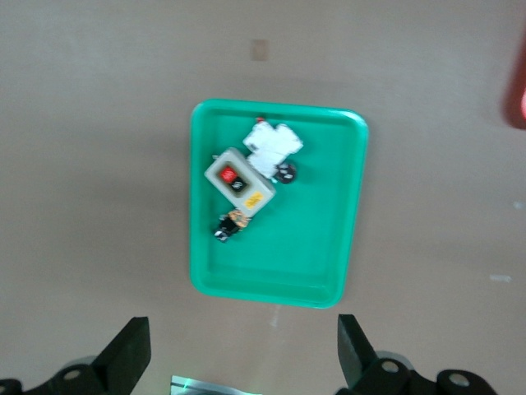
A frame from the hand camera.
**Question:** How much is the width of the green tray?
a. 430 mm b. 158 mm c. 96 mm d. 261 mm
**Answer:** d

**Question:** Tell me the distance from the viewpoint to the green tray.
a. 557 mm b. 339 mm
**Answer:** a

